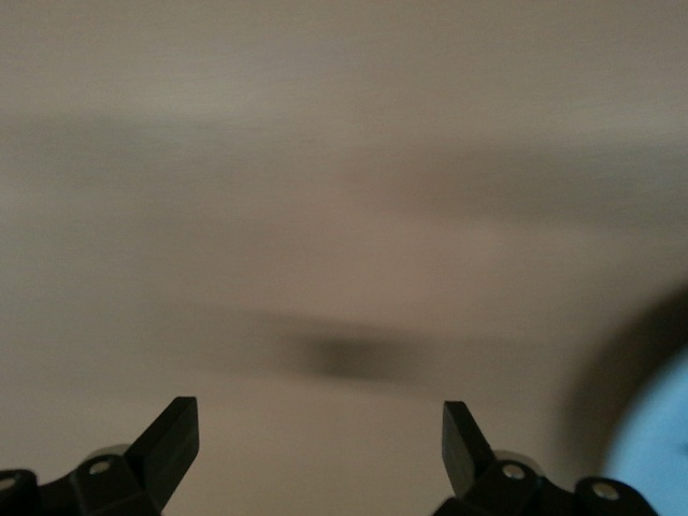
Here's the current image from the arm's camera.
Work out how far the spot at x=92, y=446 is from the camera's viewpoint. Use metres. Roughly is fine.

0.24 metres

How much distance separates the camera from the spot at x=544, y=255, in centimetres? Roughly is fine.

18 centimetres

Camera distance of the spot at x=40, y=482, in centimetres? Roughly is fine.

25 centimetres

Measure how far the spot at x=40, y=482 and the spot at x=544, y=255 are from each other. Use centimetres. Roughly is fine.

31 centimetres

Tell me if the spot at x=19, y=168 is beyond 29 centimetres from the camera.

No

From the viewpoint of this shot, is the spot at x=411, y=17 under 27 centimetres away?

Yes

